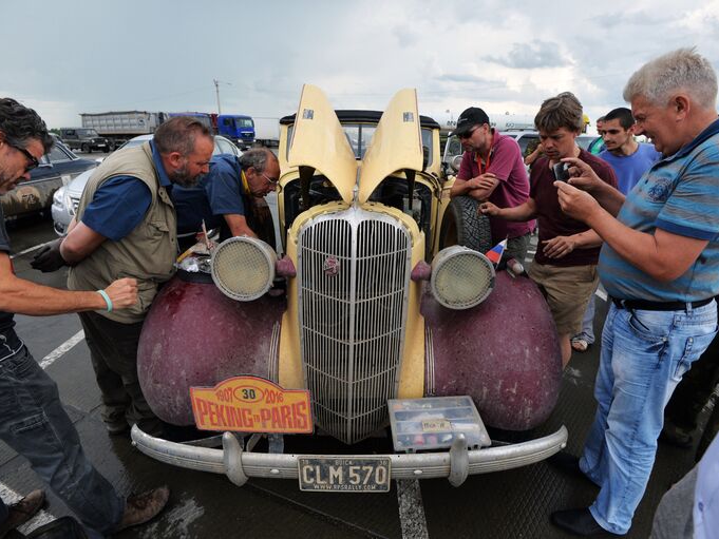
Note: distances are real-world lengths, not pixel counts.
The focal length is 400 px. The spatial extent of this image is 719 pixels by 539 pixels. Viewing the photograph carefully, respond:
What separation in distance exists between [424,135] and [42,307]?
3.41m

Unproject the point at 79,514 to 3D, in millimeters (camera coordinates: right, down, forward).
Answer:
(-1303, 1143, 1906)

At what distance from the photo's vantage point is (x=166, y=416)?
2.10m

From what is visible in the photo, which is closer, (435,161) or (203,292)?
(203,292)

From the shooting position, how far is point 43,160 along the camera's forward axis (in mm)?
7673

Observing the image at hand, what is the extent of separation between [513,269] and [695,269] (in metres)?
0.86

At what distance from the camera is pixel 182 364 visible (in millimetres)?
2049

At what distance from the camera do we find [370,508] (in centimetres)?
225

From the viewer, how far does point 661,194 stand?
5.37ft

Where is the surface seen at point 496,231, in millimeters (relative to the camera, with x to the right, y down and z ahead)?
(1175, -325, 3382)

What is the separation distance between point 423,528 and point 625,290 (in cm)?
159

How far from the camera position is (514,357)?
6.59 feet

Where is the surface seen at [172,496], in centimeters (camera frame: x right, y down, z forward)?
(-109, 132, 237)

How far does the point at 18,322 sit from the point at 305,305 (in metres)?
4.14

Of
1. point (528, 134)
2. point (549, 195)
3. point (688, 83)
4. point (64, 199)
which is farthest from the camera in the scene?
point (528, 134)

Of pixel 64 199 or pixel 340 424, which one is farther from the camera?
pixel 64 199

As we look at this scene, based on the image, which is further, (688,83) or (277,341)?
(277,341)

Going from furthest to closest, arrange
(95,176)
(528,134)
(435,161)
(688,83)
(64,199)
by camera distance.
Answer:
(528,134) > (64,199) > (435,161) > (95,176) > (688,83)

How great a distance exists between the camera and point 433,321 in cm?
228

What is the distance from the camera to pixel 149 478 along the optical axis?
98.5 inches

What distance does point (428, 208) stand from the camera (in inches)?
124

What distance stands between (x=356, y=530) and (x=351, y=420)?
1.93ft

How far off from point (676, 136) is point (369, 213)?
1326mm
